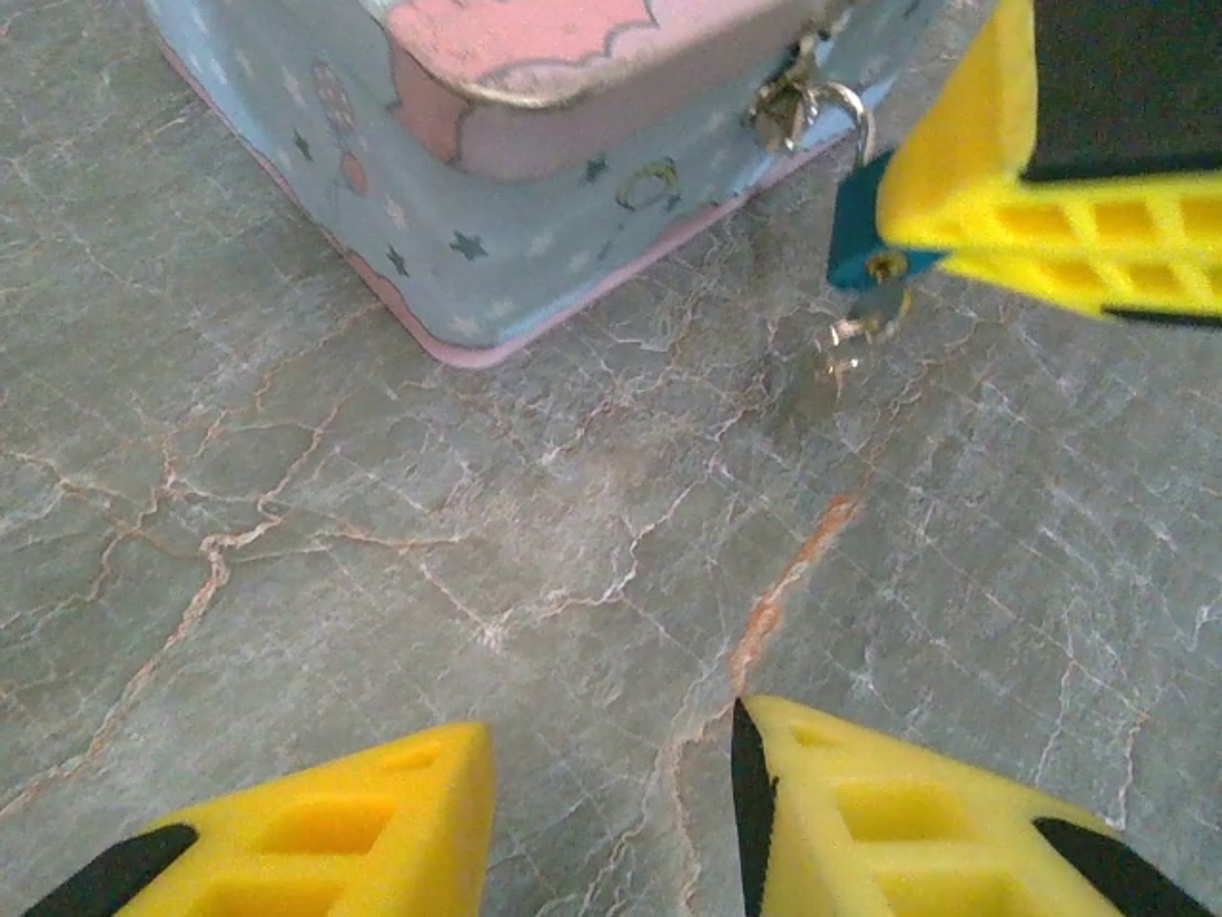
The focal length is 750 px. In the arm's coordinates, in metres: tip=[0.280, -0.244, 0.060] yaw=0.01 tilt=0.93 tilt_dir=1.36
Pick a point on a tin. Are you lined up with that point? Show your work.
Tin: pixel (495, 211)
Going straight down, the gripper lands at: (542, 764)
Gap right in the picture ≈ -0.019 m
Gap up in the picture ≈ 0.078 m
Picture right, in the arm's axes = (cos(yaw), sin(yaw)) = (cos(0.01), sin(0.01)) = (1.000, 0.010)
Picture up, in the arm's axes = (-sin(yaw), cos(yaw)) = (-0.010, 1.000)
Move = gap right · picture right + gap up · picture up = -0.019 · (1.000, 0.010) + 0.078 · (-0.010, 1.000) = (-0.020, 0.078) m
Goal = tip + move = (0.280, -0.244) + (-0.020, 0.078) = (0.260, -0.166) m
Length of the move = √((-0.020)² + 0.078²) = 0.081 m
Lined up (within 0.02 m)? 0.081 ≥ 0.02, so no
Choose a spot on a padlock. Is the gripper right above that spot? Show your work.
Padlock: pixel (860, 237)
Going straight down, the gripper lands at: (542, 764)
Gap right in the picture ≈ 0.049 m
Gap up in the picture ≈ 0.090 m
Picture right, in the arm's axes = (cos(yaw), sin(yaw)) = (cos(0.01), sin(0.01)) = (1.000, 0.010)
Picture up, in the arm's axes = (-sin(yaw), cos(yaw)) = (-0.010, 1.000)
Move = gap right · picture right + gap up · picture up = 0.049 · (1.000, 0.010) + 0.090 · (-0.010, 1.000) = (0.048, 0.090) m
Goal = tip + move = (0.280, -0.244) + (0.048, 0.090) = (0.328, -0.154) m
Length of the move = √(0.048² + 0.090²) = 0.102 m
Lined up (within 0.02 m)? 0.102 ≥ 0.02, so no
